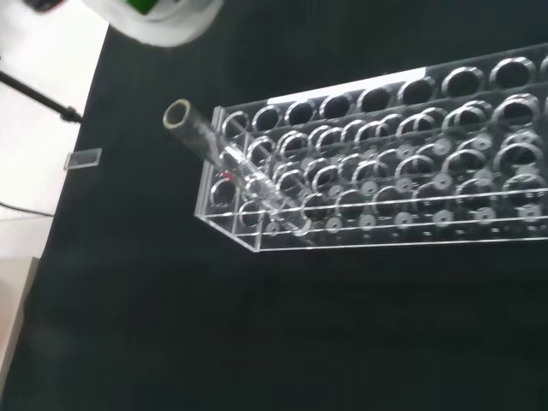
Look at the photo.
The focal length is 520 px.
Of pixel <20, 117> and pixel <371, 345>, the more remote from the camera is pixel <20, 117>.
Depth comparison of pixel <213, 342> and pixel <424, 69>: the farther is pixel <213, 342>.
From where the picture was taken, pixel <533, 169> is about 28 centimetres away.
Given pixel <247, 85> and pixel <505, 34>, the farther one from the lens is pixel <247, 85>.
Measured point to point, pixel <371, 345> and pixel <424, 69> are 17 centimetres apart.
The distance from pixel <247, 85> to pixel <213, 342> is 22 centimetres.
